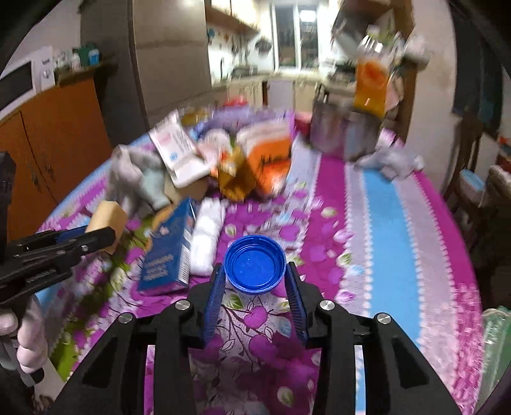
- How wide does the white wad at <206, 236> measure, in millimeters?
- Something like 23 mm.
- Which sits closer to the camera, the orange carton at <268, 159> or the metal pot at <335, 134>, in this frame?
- The orange carton, it seems.
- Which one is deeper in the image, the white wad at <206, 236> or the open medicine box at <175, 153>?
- I'd go with the open medicine box.
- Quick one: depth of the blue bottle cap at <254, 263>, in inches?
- Looks like 4.9 in.
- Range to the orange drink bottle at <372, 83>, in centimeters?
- That's 29.4 cm.
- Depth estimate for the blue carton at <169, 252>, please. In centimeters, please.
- Around 14.9 cm.
